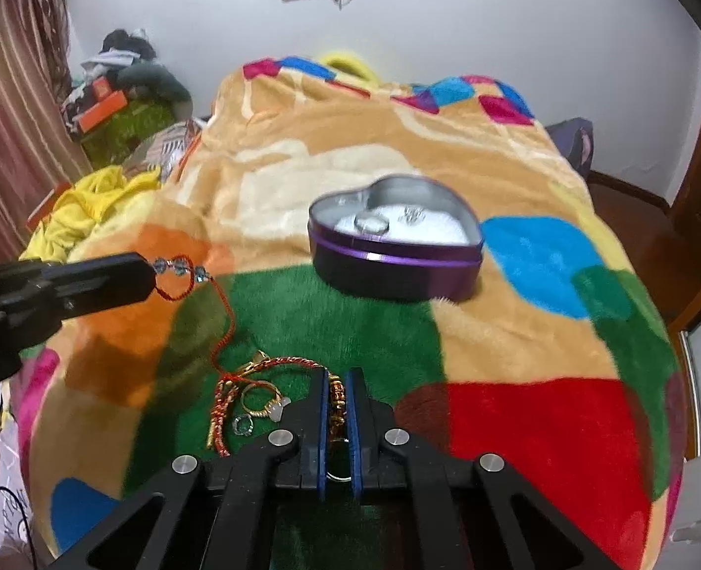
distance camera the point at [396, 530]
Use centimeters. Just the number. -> 9.0
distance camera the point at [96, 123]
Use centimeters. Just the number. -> 99.9
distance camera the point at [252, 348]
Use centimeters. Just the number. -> 15.5
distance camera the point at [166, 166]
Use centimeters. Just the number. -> 63.3
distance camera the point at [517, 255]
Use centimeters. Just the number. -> 18.4
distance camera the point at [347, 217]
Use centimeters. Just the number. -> 19.0
